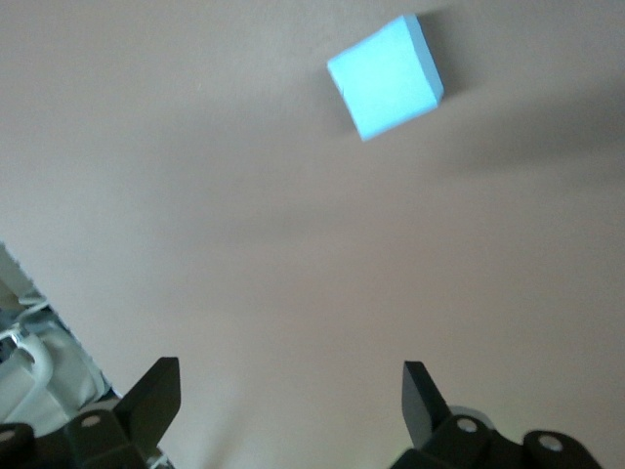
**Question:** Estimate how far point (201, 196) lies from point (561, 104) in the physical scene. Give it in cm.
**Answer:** 36.5

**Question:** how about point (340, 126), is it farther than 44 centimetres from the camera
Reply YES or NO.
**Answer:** NO

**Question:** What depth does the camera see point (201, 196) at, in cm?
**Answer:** 44.9

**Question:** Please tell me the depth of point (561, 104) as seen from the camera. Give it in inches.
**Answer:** 11.1

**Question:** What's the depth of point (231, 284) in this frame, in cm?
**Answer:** 50.6

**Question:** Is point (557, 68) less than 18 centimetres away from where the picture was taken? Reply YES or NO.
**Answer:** NO

